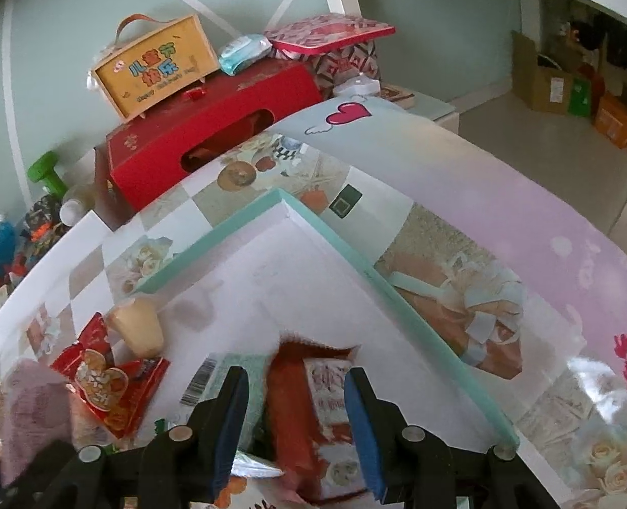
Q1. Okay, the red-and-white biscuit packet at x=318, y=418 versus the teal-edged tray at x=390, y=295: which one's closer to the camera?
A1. red-and-white biscuit packet

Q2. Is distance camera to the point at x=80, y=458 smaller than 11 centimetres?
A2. yes

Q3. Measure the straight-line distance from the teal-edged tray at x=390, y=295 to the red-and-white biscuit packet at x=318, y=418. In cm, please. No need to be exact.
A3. 7

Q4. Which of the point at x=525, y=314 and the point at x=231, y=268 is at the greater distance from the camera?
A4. point at x=231, y=268

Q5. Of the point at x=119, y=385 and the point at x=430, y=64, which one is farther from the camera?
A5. point at x=430, y=64

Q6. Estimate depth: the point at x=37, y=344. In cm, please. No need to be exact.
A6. 25

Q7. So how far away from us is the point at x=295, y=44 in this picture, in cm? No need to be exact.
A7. 42

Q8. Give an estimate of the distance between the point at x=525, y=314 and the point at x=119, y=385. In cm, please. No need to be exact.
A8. 25

